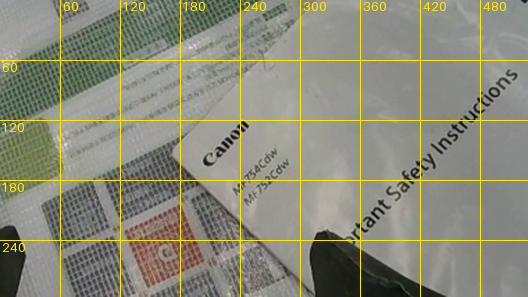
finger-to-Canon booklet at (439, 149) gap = 17 centimetres
